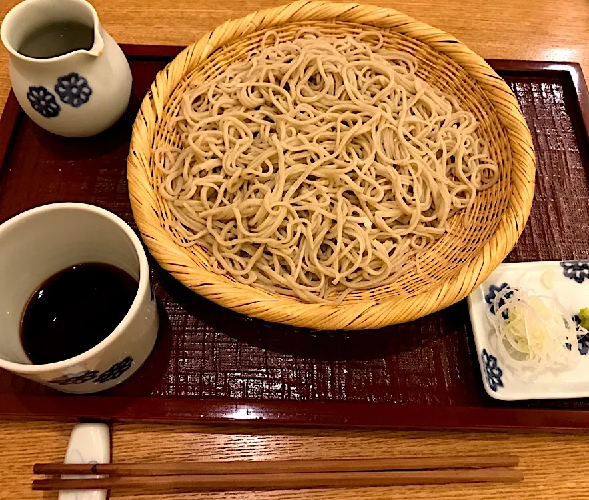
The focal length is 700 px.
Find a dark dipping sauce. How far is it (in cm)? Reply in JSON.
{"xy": [75, 311], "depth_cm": 34.0}
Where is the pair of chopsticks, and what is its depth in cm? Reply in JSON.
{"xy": [282, 475], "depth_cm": 32.6}
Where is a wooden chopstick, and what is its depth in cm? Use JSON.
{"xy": [282, 481], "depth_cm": 32.4}
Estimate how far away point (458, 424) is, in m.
0.338
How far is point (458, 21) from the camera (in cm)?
48.5
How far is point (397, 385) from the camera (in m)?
0.351
